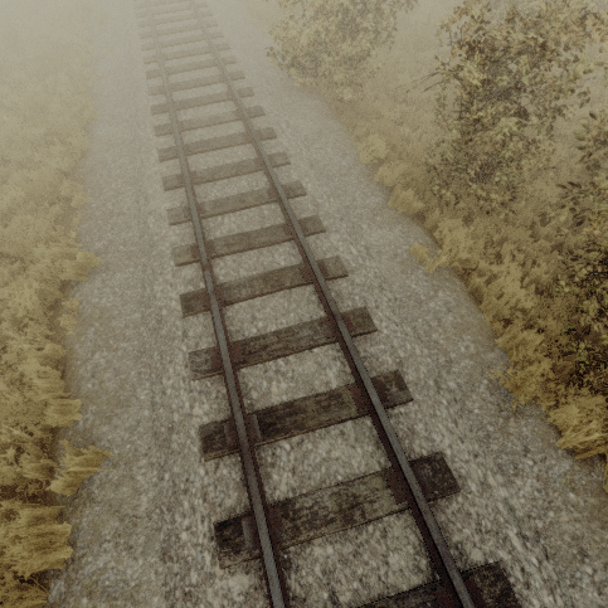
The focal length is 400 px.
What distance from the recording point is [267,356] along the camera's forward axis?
5177mm

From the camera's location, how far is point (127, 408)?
498 centimetres

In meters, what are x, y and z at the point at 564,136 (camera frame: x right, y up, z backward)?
(5.83, 3.77, -9.40)

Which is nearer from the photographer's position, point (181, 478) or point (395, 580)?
point (395, 580)

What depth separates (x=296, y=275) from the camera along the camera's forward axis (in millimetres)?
6045

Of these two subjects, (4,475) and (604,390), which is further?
(604,390)

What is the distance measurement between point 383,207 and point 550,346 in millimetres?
3434

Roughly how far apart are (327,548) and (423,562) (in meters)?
0.89

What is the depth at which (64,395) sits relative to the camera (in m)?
5.27

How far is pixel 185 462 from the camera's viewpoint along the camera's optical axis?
14.5 ft

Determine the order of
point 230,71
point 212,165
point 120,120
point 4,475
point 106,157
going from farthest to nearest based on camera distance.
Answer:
point 230,71, point 120,120, point 106,157, point 212,165, point 4,475

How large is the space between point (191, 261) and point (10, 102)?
8974 mm

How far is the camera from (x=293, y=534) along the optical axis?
3.94 m

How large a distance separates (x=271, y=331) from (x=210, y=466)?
6.05ft

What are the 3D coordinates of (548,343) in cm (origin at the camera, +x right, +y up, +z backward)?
(341, -55, -587)

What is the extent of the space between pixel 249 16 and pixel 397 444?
593 inches

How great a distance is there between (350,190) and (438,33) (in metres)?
2.68

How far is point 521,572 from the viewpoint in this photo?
3825 millimetres

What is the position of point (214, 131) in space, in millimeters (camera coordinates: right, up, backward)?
(-1996, 3814, -8790)

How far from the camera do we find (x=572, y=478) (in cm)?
446

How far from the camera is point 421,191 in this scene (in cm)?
790

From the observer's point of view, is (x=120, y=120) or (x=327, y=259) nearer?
(x=327, y=259)

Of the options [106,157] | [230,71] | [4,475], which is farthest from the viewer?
[230,71]
